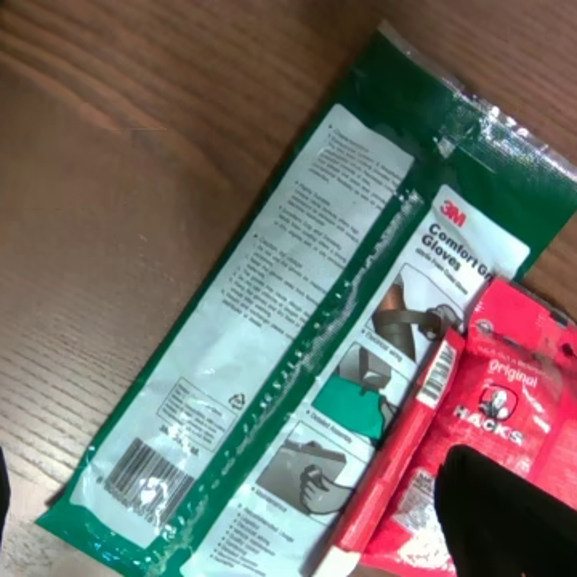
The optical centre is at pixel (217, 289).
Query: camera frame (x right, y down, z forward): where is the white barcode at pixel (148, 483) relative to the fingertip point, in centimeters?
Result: (-3.4, 6.3, 16.3)
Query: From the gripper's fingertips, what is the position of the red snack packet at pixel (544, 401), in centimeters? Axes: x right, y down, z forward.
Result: (15.7, 2.0, 15.2)
